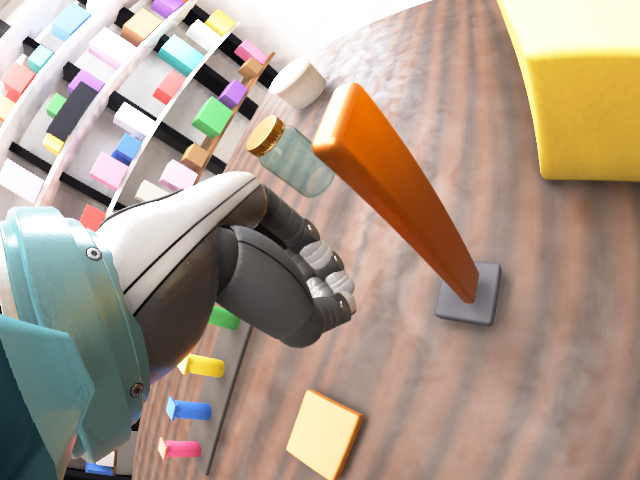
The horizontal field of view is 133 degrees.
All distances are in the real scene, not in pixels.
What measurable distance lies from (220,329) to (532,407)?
0.421 meters

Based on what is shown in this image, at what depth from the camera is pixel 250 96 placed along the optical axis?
2.344m

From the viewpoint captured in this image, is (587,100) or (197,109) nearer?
(587,100)

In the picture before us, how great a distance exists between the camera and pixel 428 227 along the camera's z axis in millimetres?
102

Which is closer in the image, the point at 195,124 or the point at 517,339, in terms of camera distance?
the point at 517,339

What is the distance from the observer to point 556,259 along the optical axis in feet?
0.547

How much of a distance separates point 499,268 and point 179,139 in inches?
81.96

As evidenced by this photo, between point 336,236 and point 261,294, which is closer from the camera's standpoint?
point 261,294

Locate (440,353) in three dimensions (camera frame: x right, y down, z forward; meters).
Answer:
(0.102, 0.096, 0.205)

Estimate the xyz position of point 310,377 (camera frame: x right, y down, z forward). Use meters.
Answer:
(-0.010, 0.151, 0.277)

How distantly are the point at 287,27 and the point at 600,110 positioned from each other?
9.053ft

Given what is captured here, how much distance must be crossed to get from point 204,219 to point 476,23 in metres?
0.543

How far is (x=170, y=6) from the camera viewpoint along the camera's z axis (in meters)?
1.272

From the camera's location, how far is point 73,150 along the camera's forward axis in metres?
1.182

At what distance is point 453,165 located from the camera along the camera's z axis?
0.880ft

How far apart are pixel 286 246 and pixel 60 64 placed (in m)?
2.144

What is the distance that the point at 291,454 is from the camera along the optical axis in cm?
24.4

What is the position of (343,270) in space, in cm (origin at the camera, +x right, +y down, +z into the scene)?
(1.4, 1.9, 16.8)

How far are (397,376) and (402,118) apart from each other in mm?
322

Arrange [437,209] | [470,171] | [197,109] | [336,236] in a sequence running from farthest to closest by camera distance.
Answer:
[197,109]
[336,236]
[470,171]
[437,209]

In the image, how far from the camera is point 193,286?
65mm

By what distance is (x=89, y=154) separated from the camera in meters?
1.402

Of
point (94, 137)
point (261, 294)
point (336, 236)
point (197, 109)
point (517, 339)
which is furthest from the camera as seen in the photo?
point (197, 109)
